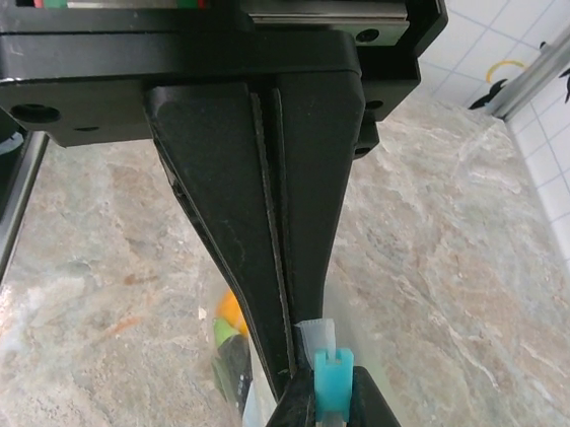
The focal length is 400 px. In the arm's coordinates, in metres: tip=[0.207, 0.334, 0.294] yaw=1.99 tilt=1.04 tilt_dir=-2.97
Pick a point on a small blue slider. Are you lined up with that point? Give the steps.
Small blue slider: pixel (334, 375)
Going straight down, the gripper lands at: (331, 389)
Gap right in the picture ≈ -0.004 m
Gap up in the picture ≈ 0.001 m
Picture right, in the arm's axes = (cos(yaw), sin(yaw)) = (cos(1.99), sin(1.99)) = (-0.407, 0.913)
Picture up, in the arm's axes = (-sin(yaw), cos(yaw)) = (-0.913, -0.407)
Move = gap right × picture right + gap up × picture up = -0.004 × (-0.407, 0.913) + 0.001 × (-0.913, -0.407) = (0.001, -0.004) m
New position = tip + move = (0.207, 0.334) + (0.001, -0.004) = (0.208, 0.330) m
Distance to move = √(0.001² + (-0.004)²) = 0.004 m
Lined up (within 0.02 m)? 0.004 < 0.02, so yes
